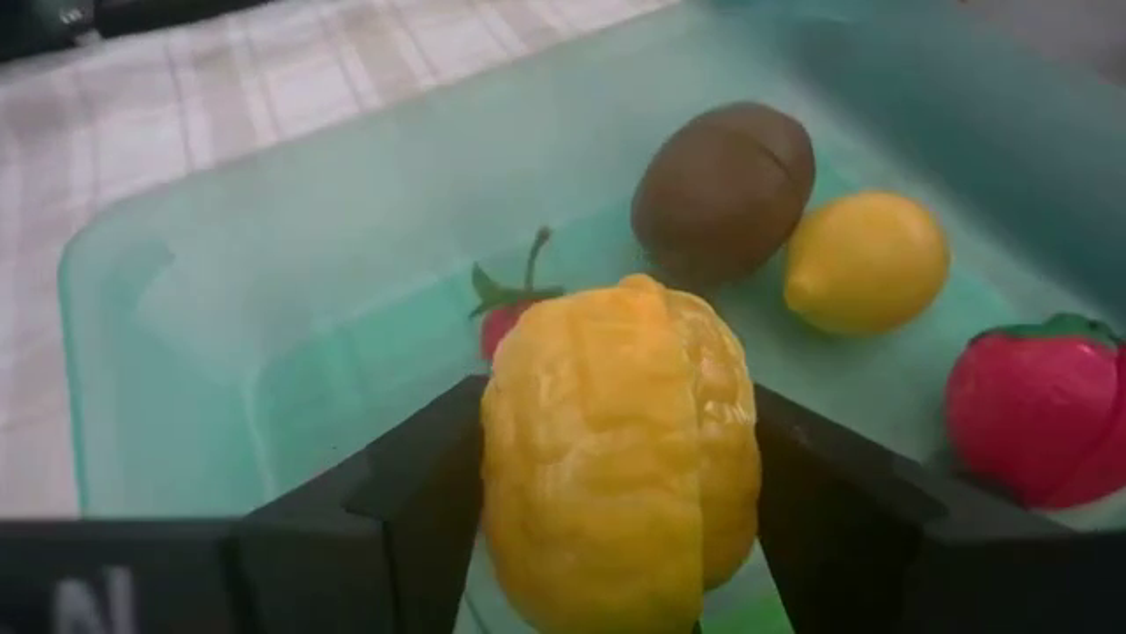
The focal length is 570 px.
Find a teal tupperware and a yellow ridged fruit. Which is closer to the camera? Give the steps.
Teal tupperware: at (268, 300), depth ≈ 17.9 cm
Yellow ridged fruit: at (623, 476), depth ≈ 7.7 cm
Comparison: 7.7 < 17.9
Answer: yellow ridged fruit
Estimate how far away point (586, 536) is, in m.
0.077
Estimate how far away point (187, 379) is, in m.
0.155
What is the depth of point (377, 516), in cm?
5.8
